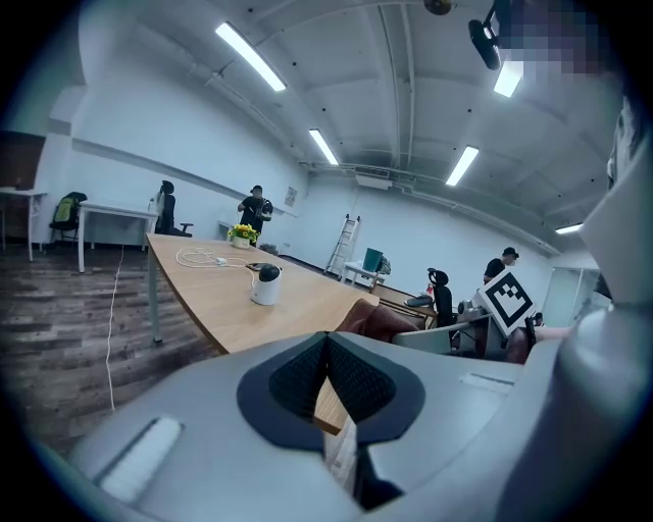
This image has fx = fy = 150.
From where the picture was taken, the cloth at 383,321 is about 0.2 m away.
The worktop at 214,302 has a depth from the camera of 0.3 m.
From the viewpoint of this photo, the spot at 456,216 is 3.2 m away.
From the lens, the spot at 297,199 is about 4.7 m away.
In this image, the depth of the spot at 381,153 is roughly 3.2 m.
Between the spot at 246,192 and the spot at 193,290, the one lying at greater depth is the spot at 246,192.
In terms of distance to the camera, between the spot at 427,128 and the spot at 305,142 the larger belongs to the spot at 305,142.
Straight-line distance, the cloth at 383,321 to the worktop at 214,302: 0.4 m.
